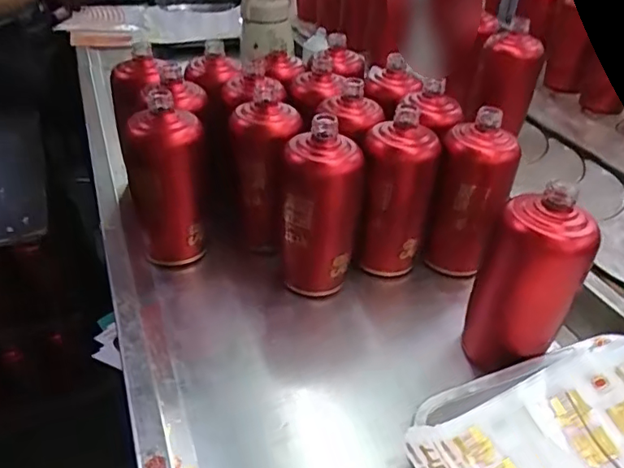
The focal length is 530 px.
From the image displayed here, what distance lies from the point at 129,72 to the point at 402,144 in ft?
1.167

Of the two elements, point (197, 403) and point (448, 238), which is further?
point (448, 238)

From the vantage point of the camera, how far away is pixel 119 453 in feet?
4.116

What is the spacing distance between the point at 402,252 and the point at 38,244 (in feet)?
2.312

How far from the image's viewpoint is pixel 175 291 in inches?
23.71

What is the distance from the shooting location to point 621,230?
2.167 feet

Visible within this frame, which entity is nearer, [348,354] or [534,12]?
[348,354]

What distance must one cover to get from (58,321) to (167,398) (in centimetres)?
69.4

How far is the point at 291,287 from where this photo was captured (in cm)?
57.7

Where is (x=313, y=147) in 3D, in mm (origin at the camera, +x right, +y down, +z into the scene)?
(1, -84, 515)

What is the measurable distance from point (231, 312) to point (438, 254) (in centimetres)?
24.8

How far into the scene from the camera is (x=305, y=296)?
22.95 inches

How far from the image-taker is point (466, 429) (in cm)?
44.9

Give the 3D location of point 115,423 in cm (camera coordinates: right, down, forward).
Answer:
(-44.9, 43.4, 122.0)

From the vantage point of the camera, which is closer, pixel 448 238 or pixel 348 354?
pixel 348 354

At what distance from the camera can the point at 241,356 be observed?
0.527 metres

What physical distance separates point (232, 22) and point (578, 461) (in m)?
1.434

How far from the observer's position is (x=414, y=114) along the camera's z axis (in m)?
0.545

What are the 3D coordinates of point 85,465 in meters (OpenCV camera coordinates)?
(-0.529, 0.540, 1.246)

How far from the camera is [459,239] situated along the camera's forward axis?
611 mm

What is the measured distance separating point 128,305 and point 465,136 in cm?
39.9

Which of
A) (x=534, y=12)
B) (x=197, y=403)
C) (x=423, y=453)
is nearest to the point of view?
(x=423, y=453)

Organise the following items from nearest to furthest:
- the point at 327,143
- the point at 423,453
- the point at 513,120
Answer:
the point at 423,453
the point at 327,143
the point at 513,120
